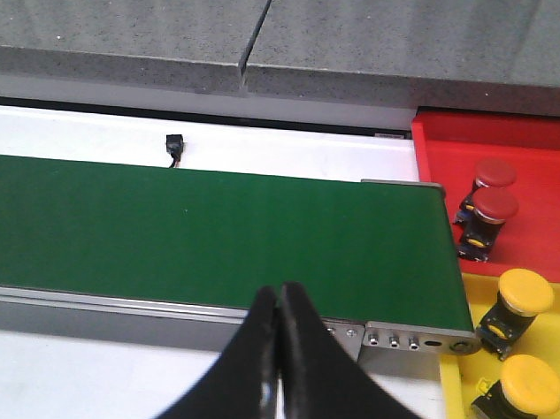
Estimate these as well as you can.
Prompt: I wonder if pixel x=250, y=152 is further away from the camera than pixel x=204, y=346. Answer yes or no.
Response: yes

Prompt: Depth estimate for pixel x=33, y=170, please.
Response: 42.7 cm

Prompt: Is the camera closer to pixel x=24, y=77 than to pixel x=249, y=278? Answer yes or no.
Response: no

Prompt: Distance between pixel x=42, y=180 and pixel x=249, y=278 please
Response: 23.0 cm

Prompt: How far into the scene is pixel x=175, y=258, counting from the camera?
Response: 35.3 cm

Prompt: I'm wondering how far pixel x=175, y=258 is from pixel x=33, y=170.
Response: 19.0 cm

